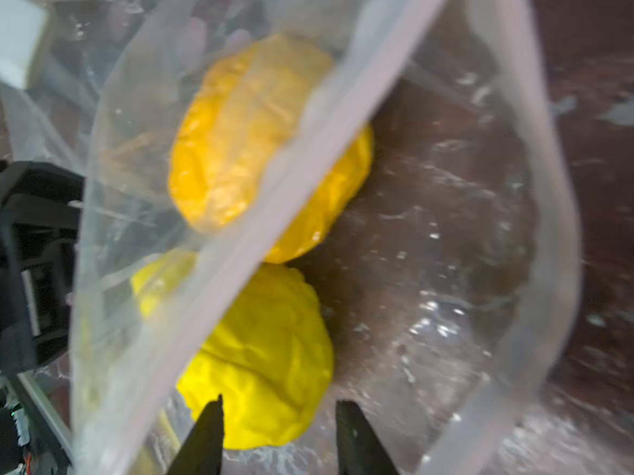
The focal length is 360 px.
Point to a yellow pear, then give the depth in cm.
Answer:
(261,360), 12.7 cm

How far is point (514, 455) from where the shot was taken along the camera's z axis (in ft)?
0.420

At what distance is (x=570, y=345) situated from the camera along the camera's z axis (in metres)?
0.116

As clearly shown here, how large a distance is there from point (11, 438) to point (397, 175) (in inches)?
18.63

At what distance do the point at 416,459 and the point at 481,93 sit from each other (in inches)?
4.89

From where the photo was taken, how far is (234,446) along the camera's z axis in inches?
5.01

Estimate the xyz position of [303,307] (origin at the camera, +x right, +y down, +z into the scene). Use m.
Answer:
(-0.006, 0.025, 0.143)

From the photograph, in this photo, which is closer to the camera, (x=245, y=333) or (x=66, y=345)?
(x=245, y=333)

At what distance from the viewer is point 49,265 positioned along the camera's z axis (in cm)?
13.6

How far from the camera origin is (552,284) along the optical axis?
117 mm

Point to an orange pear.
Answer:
[261, 135]

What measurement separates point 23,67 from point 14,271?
0.228 ft

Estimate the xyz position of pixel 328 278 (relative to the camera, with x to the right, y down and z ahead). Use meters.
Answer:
(0.004, 0.016, 0.159)

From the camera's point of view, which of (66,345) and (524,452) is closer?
(524,452)

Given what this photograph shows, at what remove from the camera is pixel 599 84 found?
0.345 feet

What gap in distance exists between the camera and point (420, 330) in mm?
140

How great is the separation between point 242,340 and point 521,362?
89 millimetres

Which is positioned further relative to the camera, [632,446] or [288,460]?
[288,460]

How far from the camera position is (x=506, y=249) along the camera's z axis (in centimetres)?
12.2
